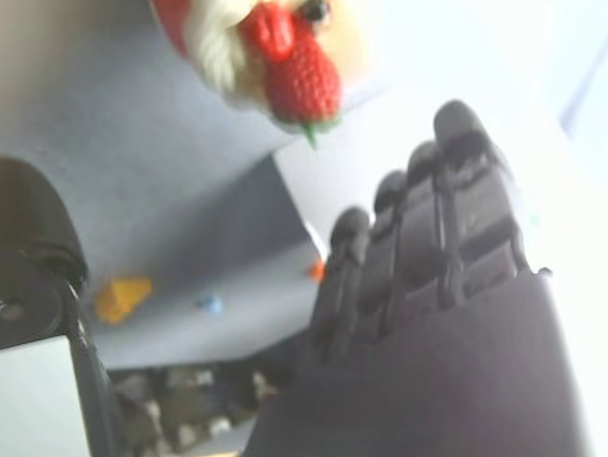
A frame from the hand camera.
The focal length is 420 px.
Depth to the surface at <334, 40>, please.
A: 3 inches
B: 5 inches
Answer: B
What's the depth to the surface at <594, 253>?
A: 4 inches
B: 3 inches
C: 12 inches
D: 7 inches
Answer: D
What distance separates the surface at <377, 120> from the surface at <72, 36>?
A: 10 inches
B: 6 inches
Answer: B
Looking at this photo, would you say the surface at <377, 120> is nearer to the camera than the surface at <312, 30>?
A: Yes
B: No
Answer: B
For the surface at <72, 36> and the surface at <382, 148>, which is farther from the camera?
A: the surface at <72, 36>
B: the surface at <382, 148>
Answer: B
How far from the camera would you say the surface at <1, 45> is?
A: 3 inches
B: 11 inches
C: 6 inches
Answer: C
